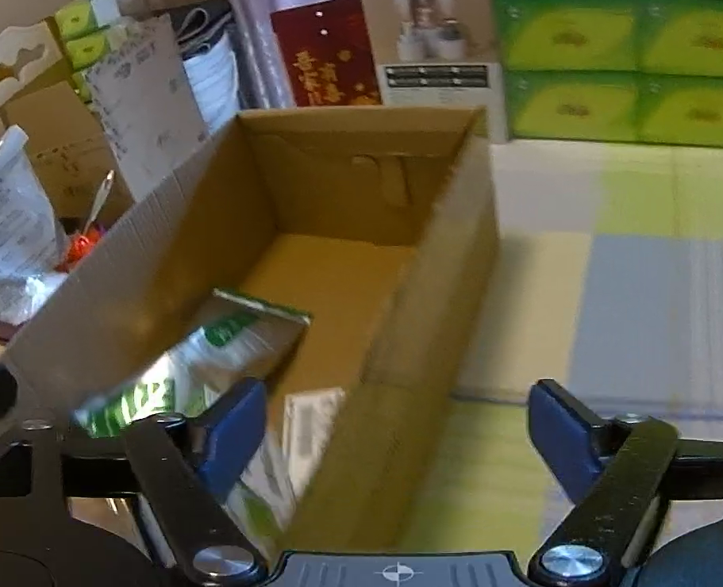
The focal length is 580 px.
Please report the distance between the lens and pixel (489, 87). About 21.6 in.
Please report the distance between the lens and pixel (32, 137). About 41.8 in.
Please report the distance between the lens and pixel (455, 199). About 13.1 in.
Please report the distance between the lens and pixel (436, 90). About 22.5 in.
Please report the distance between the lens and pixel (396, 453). About 11.2 in.
